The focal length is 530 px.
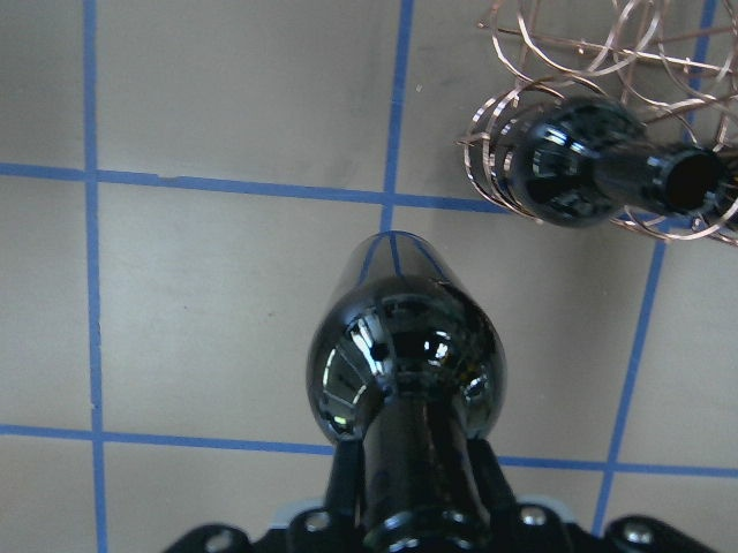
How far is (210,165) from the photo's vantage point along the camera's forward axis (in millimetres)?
437

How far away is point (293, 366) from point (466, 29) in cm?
31.8

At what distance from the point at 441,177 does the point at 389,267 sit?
0.25 metres

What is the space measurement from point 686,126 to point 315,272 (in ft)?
1.08

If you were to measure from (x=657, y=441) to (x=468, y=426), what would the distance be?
1.420 ft

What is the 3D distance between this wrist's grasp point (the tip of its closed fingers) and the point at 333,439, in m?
0.03

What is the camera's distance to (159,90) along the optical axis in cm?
42.3

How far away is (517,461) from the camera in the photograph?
506mm

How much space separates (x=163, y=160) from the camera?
0.44m

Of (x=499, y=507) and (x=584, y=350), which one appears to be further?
(x=584, y=350)

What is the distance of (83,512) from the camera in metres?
0.51

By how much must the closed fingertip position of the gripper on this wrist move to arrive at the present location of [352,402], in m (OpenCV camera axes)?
(-0.018, -0.019, 0.008)

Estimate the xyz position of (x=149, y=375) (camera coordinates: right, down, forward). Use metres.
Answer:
(-0.203, 0.092, 0.479)

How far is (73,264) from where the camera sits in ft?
1.49

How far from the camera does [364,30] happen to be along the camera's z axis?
41.6 centimetres

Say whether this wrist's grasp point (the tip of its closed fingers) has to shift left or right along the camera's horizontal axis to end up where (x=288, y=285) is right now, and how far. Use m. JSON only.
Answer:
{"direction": "left", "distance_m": 0.086}

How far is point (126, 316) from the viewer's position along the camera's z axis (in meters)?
0.47

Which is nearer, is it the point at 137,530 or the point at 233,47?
the point at 233,47

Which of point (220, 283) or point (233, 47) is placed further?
point (220, 283)

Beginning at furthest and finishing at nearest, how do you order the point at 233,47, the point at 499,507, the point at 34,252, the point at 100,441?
1. the point at 100,441
2. the point at 34,252
3. the point at 233,47
4. the point at 499,507

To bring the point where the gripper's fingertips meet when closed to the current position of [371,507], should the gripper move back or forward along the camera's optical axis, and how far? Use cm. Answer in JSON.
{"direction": "back", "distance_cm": 4.8}

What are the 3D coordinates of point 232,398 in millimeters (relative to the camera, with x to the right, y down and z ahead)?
(-131, 114, 485)

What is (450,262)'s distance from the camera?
458 mm

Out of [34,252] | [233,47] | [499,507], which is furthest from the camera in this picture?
[34,252]

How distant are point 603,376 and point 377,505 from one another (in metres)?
0.43

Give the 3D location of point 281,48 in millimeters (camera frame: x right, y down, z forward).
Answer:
(-74, -176, 418)

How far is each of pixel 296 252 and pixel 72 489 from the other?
12.51 inches
